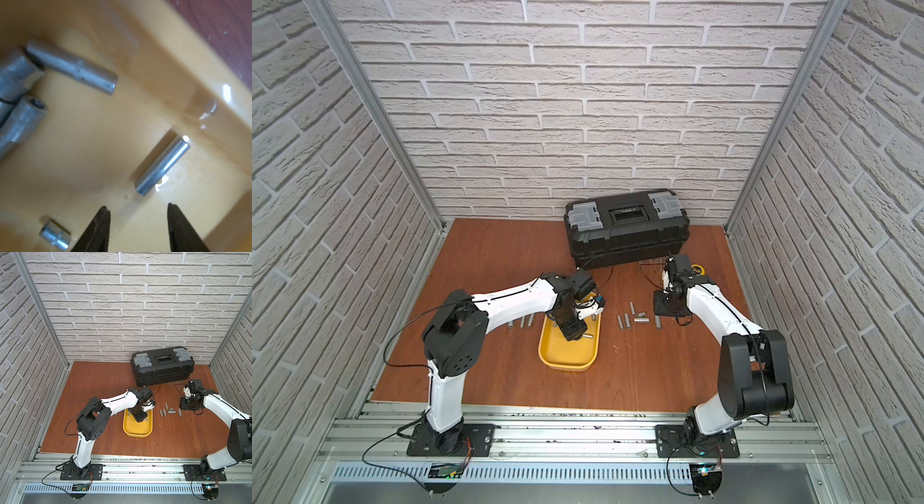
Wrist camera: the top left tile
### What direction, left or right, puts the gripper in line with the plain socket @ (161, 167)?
The plain socket @ (161, 167)? right.

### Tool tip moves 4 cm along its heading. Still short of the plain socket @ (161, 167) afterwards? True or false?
False

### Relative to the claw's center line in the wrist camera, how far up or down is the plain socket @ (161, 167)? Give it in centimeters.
A correction of 1.8 cm up.

